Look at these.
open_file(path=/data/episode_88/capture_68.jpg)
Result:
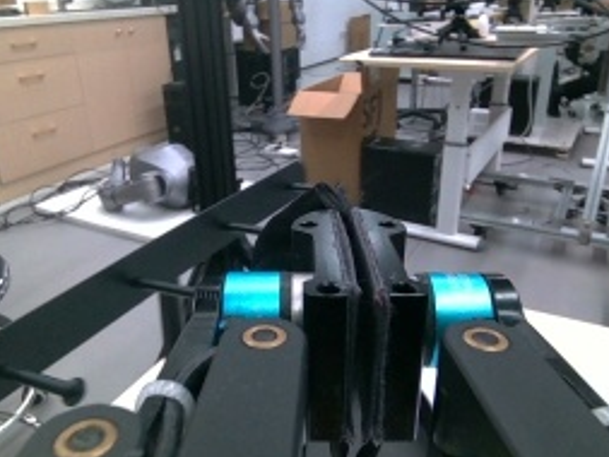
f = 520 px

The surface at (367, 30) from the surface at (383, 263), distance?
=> Approx. 18.3 feet.
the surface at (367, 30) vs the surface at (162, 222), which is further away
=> The surface at (367, 30).
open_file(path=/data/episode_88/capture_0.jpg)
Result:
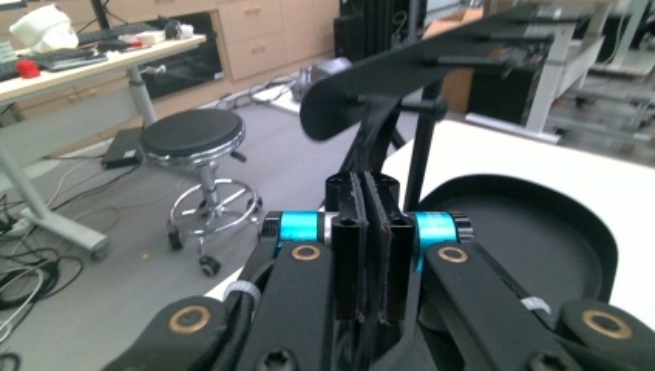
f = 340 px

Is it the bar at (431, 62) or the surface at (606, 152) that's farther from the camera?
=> The surface at (606, 152).
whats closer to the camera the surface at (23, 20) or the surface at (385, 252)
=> The surface at (385, 252).
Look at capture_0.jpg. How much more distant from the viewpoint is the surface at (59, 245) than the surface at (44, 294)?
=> Approx. 0.6 feet.
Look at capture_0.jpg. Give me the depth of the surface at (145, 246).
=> Approx. 4.1 feet.
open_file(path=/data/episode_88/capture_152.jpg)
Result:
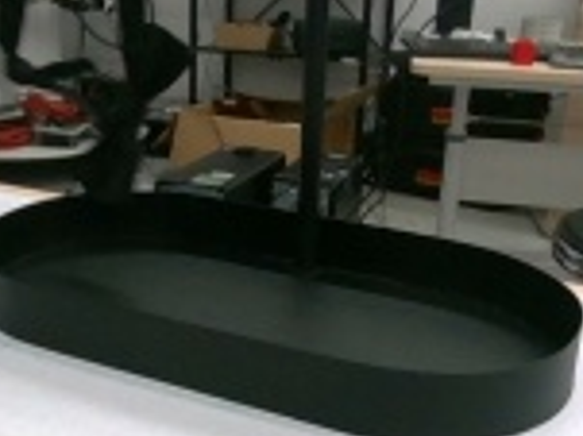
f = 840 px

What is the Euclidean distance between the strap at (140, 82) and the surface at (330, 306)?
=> Approx. 0.5 feet.
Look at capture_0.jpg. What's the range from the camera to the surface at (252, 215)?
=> Approx. 4.3 feet.
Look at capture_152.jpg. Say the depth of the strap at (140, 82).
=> Approx. 1.5 feet.
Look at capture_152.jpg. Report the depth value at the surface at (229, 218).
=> Approx. 1.6 feet.
